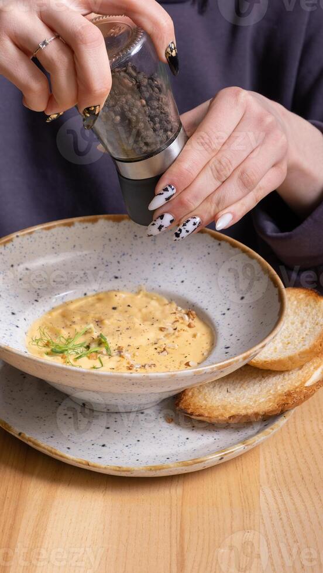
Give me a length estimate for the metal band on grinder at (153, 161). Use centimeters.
4.7 cm
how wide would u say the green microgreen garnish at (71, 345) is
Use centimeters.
2.2 cm
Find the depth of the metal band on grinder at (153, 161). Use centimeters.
57.7 cm
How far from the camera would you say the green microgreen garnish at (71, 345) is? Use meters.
0.591 m
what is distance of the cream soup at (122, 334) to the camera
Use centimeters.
61.4 cm
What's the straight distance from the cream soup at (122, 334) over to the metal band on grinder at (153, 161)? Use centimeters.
11.8 cm
